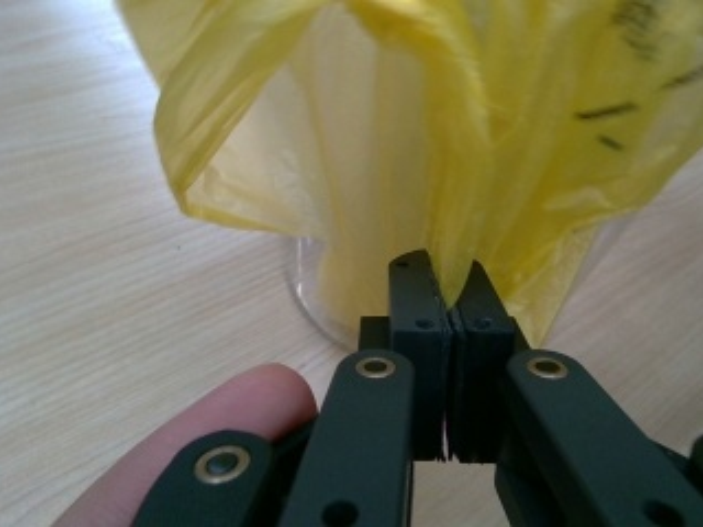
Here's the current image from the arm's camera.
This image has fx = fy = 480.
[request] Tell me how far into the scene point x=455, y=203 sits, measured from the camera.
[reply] approximately 9.4 cm
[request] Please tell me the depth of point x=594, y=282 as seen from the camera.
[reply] approximately 23.3 cm
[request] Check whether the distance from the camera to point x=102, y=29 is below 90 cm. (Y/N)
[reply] Y
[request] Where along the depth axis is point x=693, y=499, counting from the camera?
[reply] approximately 4.5 cm
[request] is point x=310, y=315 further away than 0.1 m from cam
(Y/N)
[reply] Y
